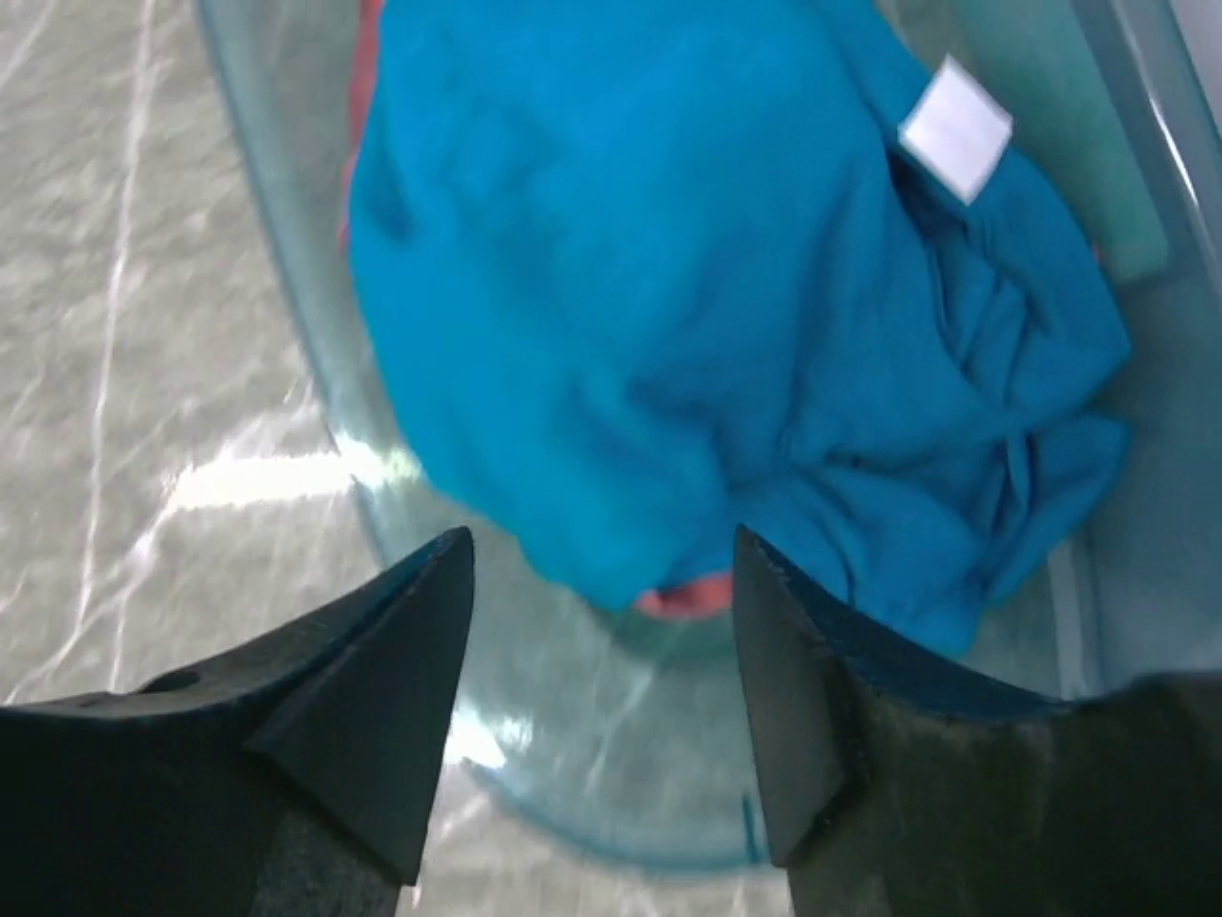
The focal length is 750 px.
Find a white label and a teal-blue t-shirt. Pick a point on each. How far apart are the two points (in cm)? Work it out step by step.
White label: at (953, 128), depth ≈ 18.9 cm
Teal-blue t-shirt: at (669, 325), depth ≈ 18.0 cm
Gap in the image plane ≈ 8.9 cm
Depth gap = 18.9 − 18.0 = 0.9 cm
Distance = √(gap in the image plane² + depth gap²) = √(8.9² + 0.9²) = 8.9 cm
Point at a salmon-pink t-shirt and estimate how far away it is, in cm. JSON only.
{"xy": [673, 598], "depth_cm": 26.7}
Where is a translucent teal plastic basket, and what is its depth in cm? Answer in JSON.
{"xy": [575, 791], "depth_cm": 30.1}
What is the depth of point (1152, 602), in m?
0.23
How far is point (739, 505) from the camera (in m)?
0.23
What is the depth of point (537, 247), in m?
0.18
